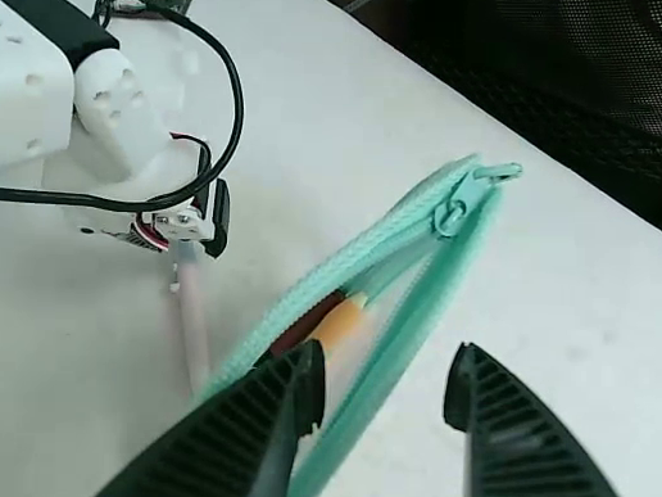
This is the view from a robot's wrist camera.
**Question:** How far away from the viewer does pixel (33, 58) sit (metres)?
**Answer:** 0.179 m.

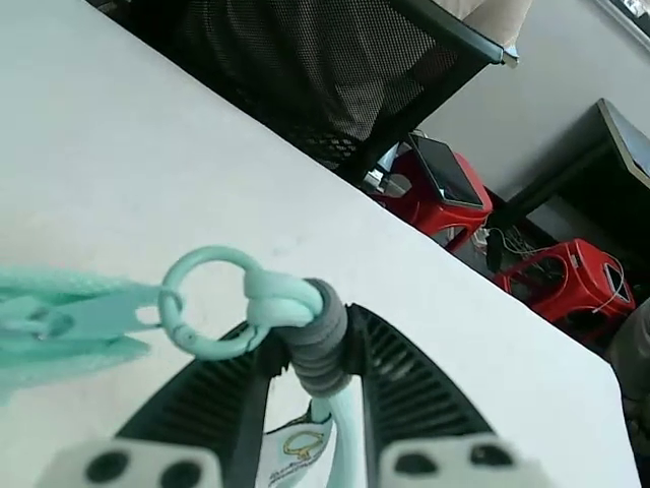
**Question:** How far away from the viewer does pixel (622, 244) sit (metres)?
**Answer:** 1.952 m.

